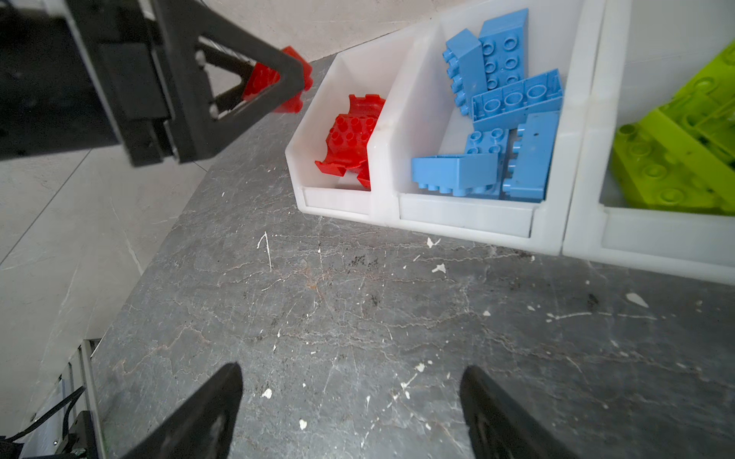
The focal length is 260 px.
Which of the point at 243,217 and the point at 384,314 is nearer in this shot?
the point at 384,314

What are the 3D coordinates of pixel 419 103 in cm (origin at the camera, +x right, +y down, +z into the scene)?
(5.8, -10.1, 21.9)

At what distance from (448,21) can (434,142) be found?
9.5cm

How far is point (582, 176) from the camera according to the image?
12.9 cm

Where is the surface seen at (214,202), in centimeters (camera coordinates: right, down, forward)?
(-27.6, -5.1, 51.7)

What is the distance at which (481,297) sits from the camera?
0.188 m

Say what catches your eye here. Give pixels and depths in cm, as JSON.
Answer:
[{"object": "bare grey floor", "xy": [358, 297], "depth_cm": 24.3}]

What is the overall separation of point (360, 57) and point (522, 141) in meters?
0.202

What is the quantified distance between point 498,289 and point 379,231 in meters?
0.117

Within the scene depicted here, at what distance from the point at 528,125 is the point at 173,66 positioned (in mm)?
220

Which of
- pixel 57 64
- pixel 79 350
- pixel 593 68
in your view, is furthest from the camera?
pixel 79 350

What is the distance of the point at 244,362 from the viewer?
0.283 metres

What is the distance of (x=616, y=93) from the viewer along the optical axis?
12.3 cm

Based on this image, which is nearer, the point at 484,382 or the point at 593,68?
the point at 484,382

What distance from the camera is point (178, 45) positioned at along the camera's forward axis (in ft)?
0.355

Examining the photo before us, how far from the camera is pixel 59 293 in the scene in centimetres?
52.2

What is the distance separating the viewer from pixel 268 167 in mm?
457

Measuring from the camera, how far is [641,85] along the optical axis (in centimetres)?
18.9
